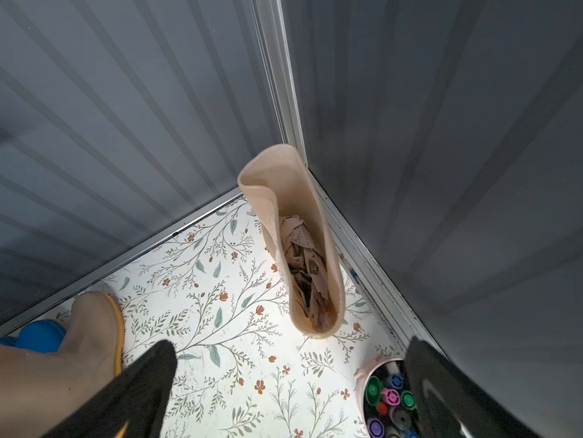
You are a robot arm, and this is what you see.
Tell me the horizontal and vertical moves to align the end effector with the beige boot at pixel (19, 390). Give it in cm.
Left: 31.5 cm / down: 20.5 cm

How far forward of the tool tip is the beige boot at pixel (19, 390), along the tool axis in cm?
10.2 cm

